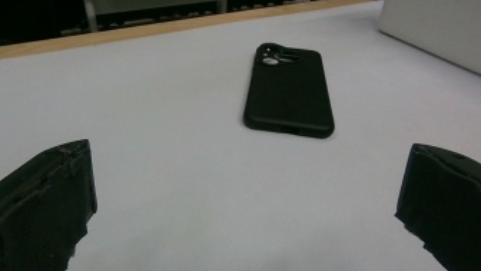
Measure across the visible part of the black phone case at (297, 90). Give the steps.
Actual size ~ 7.6 cm
Edge pixels: (249, 84), (328, 95)
Size in the image = sqrt((328 - 249)**2 + (95 - 84)**2) = 80 px
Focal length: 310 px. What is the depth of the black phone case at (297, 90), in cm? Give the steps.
Distance = focal length * actual size / size in the image = 310 * 7.6 / 80 = 29.4 cm
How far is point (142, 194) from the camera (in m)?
0.21
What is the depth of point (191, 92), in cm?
30.8
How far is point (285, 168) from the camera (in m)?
0.23
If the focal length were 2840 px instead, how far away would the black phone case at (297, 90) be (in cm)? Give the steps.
Distance = focal length * actual size / size in the image = 2840 * 7.6 / 80 = 269.8 cm
